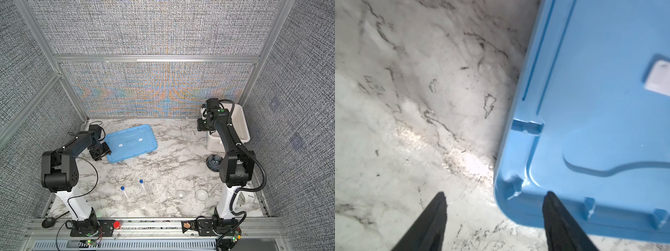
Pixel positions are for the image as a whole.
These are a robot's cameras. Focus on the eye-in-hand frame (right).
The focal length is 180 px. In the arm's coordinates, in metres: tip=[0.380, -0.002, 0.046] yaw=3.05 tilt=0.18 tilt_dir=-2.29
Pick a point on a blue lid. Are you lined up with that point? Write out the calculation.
Blue lid: pixel (630, 76)
Where the gripper would land: (486, 157)
Offset right in the image ≈ 0.094 m
Offset up in the image ≈ 0.056 m
Image right, in the arm's axes = (cos(yaw), sin(yaw)) = (cos(3.05), sin(3.05)) = (-0.996, 0.091)
Image up, in the arm's axes = (-sin(yaw), cos(yaw)) = (-0.091, -0.996)
Move = offset right × image right + offset up × image up = 0.094 × (-0.996, 0.091) + 0.056 × (-0.091, -0.996) = (-0.099, -0.047) m
New position = tip + move = (0.380, -0.002) + (-0.099, -0.047) = (0.281, -0.049) m
Length of the move = √((-0.099)² + (-0.047)²) = 0.110 m
Lined up (within 0.02 m)? 0.110 ≥ 0.02, so no
